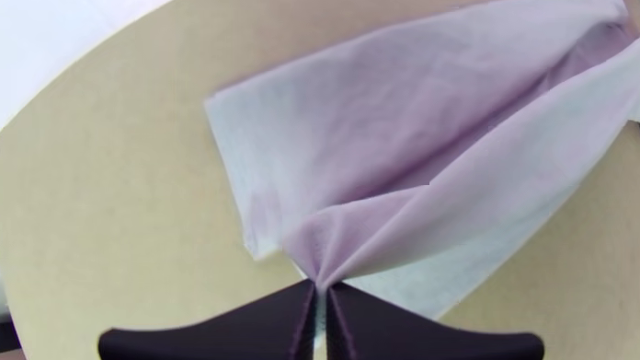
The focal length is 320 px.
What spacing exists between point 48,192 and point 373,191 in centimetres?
29.0

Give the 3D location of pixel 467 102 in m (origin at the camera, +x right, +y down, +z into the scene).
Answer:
(0.115, -0.062, 0.226)

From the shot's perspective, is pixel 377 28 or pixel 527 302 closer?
pixel 527 302

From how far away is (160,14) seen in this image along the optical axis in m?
0.264

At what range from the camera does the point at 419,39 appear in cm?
25.0

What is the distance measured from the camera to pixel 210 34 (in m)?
0.254

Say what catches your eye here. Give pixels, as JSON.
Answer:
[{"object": "t-shirt", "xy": [489, 160]}]

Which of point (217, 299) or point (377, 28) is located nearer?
point (217, 299)

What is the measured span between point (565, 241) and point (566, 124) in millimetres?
100

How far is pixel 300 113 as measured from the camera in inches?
9.13

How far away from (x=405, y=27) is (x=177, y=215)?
9.65 inches

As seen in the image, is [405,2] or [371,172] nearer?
[371,172]

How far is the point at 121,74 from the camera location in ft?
0.804

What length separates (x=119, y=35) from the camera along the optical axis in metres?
0.259

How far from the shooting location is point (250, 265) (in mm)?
205

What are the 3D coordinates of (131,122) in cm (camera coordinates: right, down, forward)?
(-15.8, -5.1, 23.2)

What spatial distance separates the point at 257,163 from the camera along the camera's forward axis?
0.223 metres

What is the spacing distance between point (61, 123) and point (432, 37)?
1.184ft
